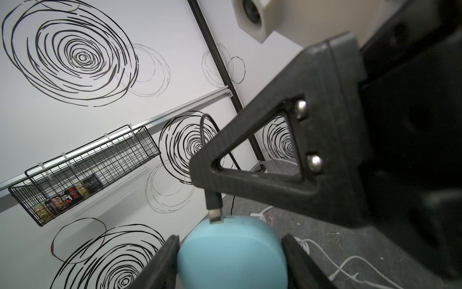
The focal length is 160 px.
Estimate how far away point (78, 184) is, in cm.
35.1
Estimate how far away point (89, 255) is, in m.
0.489
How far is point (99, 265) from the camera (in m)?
0.500
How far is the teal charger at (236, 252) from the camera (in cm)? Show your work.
True size ≈ 5.1 cm
Opposite edges: (178, 252), (283, 252)
Size in pixels = 283 - 178 = 105 px
Depth = focal length · true size / size in pixels = 160 · 5.1 / 105 = 7.8 cm
